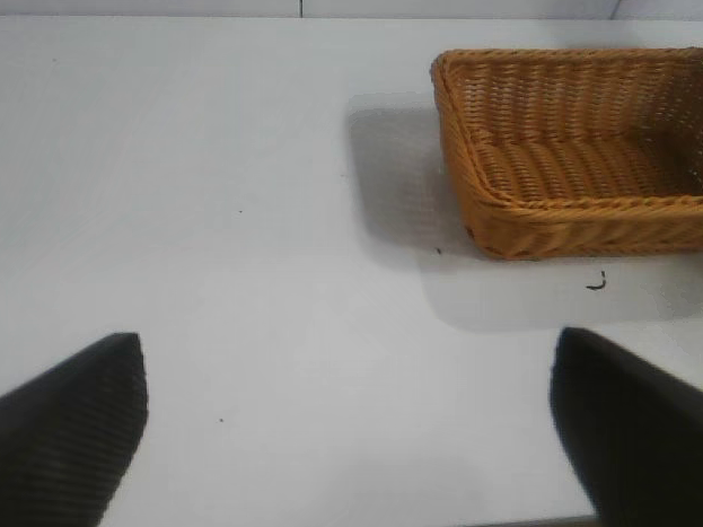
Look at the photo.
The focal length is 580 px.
1. how much deeper in the frame is the spot at x=182, y=347 than the spot at x=55, y=465
~317 millimetres
2. Need depth of the spot at x=585, y=33 from the camera.
~695 millimetres
3. The spot at x=448, y=325 closer than 210 millimetres to the lens?
no
4. What distance is the spot at x=447, y=269 from the camera at?
~466 millimetres
